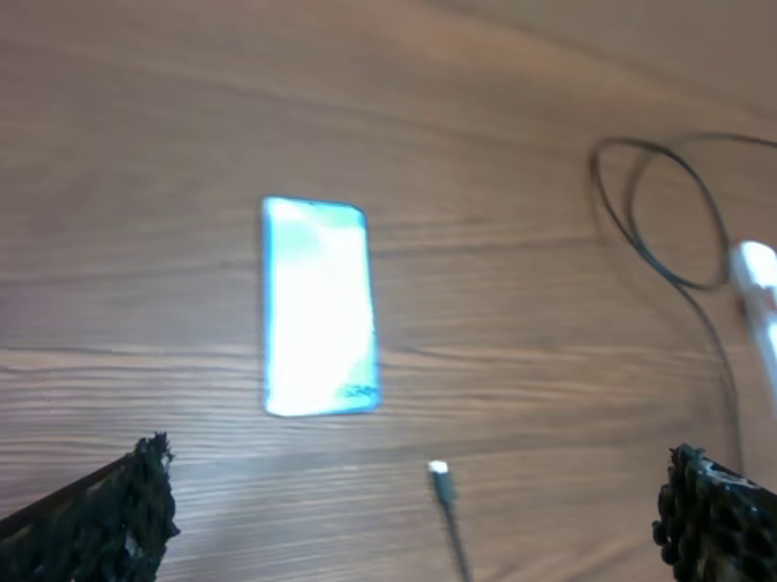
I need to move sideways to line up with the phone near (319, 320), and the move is 0.07 m left.
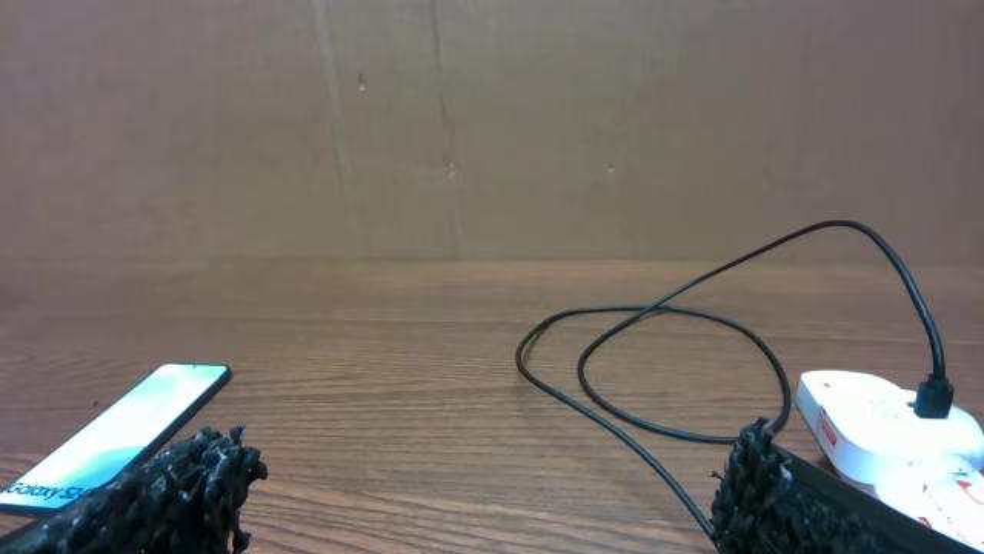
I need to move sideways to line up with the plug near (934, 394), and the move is 0.23 m right.
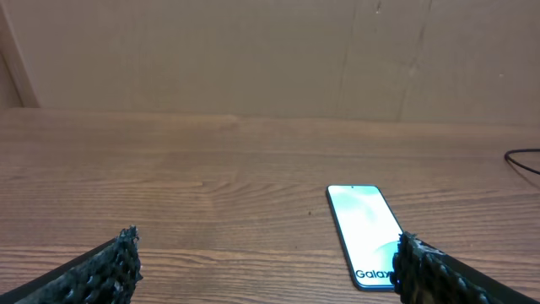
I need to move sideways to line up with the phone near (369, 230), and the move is 0.12 m right.
